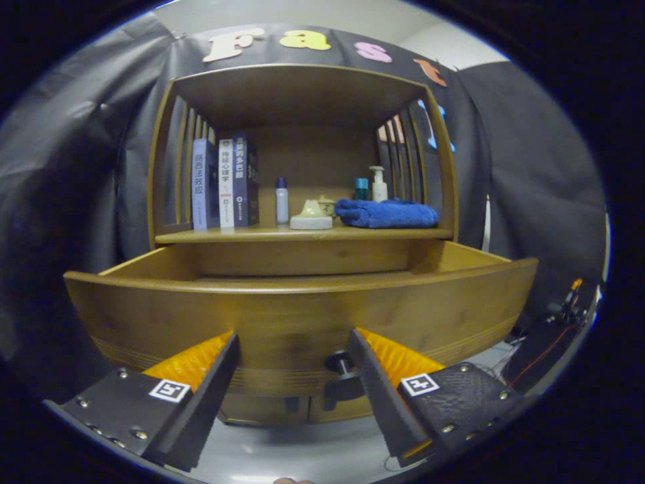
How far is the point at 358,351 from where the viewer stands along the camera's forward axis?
12.2 cm

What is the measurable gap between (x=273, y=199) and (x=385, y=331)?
58.0cm

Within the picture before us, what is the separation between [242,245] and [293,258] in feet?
0.37

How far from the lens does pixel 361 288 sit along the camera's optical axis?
5.76 inches

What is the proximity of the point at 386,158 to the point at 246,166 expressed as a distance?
431mm

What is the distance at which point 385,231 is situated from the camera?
1.200 feet

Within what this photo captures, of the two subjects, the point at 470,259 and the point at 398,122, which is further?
the point at 398,122

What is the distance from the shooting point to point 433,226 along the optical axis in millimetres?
423

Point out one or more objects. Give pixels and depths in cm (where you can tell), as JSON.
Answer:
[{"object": "small bottle", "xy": [281, 200], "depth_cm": 55.2}, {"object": "pump bottle", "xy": [378, 184], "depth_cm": 60.5}, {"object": "folded blue towel", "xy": [387, 213], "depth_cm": 37.7}, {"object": "dark round knob", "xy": [340, 364]}]

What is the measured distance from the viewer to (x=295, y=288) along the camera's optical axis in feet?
0.46

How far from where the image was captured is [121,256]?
1.602ft

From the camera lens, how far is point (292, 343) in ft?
0.47

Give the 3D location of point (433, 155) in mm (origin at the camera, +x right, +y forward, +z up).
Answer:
(449, 730, 390)

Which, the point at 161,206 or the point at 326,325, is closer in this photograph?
the point at 326,325

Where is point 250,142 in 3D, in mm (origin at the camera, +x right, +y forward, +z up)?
(-177, 496, 299)

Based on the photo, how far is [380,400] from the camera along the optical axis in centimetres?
7.1

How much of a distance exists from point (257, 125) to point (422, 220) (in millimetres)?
582

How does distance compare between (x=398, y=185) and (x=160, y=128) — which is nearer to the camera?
(x=160, y=128)
